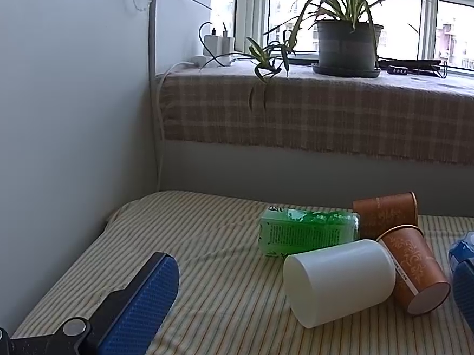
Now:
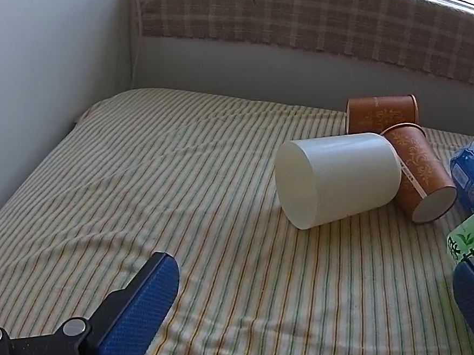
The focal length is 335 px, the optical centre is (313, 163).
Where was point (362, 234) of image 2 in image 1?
[361, 329]
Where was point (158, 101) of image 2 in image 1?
[182, 205]
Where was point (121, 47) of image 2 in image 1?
[146, 150]
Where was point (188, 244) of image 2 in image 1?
[209, 341]
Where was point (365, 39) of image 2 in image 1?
[371, 136]
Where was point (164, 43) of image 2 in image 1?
[185, 146]
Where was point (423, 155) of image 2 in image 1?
[417, 255]
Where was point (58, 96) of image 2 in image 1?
[90, 197]
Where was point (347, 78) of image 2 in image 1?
[357, 174]
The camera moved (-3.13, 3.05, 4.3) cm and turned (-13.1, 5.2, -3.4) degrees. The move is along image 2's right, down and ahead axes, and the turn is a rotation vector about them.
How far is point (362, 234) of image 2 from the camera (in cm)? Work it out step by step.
Match in image 1: (361, 329)
Lens distortion: too large to triangulate
Depth ≈ 28.7 cm
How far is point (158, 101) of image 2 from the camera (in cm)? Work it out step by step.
Match in image 1: (182, 205)
Lens distortion: too large to triangulate
Depth ≈ 44.7 cm
